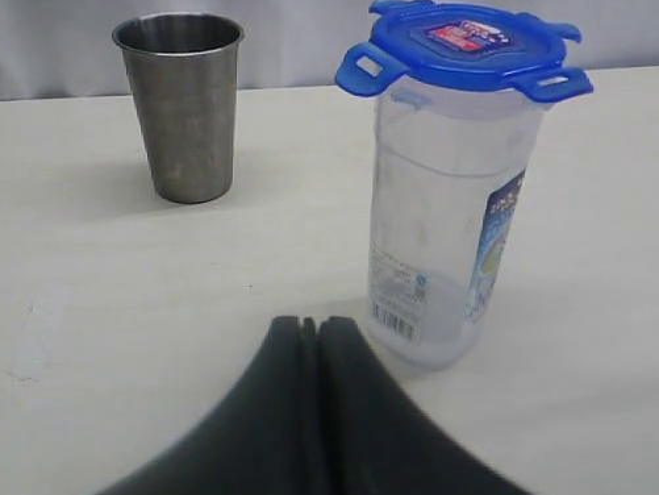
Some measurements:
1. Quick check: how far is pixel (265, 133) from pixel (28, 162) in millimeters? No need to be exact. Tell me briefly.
Estimated: 207 millimetres.
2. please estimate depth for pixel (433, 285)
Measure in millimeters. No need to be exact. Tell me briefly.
Depth: 345 millimetres.
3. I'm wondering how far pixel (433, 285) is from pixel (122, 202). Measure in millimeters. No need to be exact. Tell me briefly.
About 274 millimetres.
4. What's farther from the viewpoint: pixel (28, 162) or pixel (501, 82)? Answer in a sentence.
That's pixel (28, 162).
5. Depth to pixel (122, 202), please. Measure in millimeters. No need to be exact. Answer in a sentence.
Its depth is about 504 millimetres.
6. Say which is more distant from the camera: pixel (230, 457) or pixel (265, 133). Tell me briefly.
Probably pixel (265, 133).
